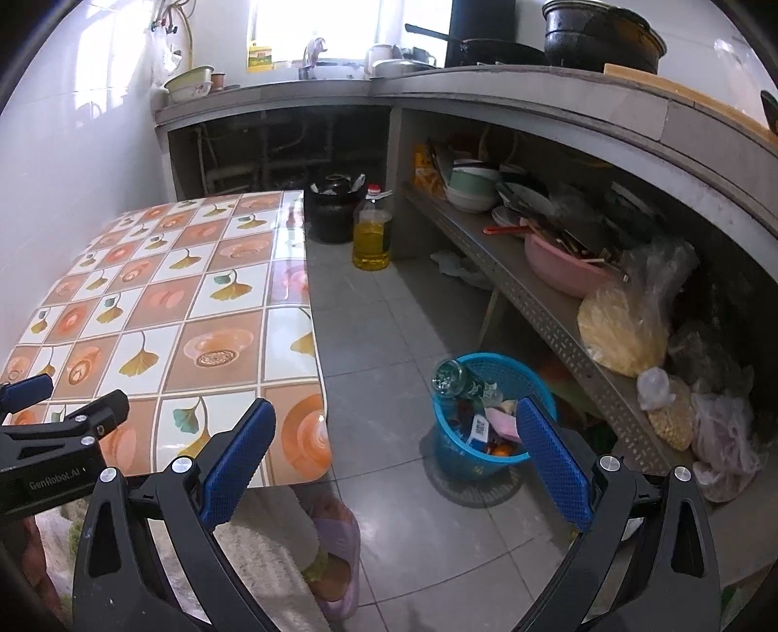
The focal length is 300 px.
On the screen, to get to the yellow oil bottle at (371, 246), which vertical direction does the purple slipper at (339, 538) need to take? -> Up
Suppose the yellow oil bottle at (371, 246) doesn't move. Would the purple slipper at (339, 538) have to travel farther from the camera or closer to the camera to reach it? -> Farther
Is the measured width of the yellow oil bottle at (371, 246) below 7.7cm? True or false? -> False
